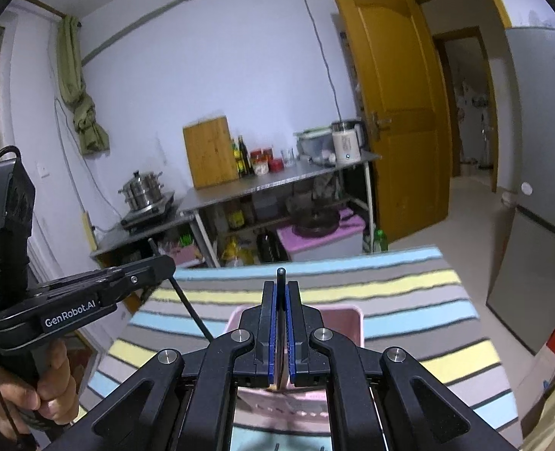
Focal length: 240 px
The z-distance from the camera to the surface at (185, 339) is 401 millimetres.
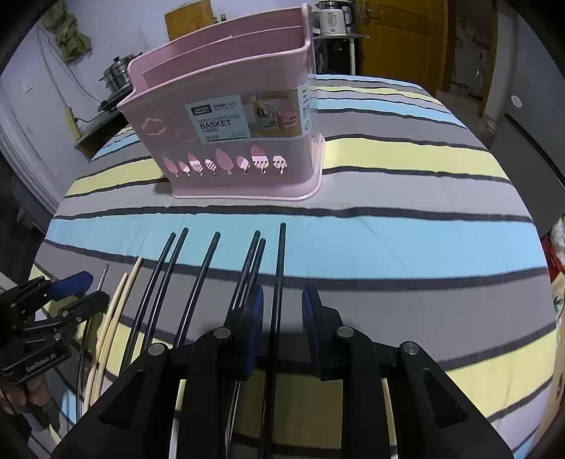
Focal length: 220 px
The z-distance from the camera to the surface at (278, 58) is 79 millimetres.
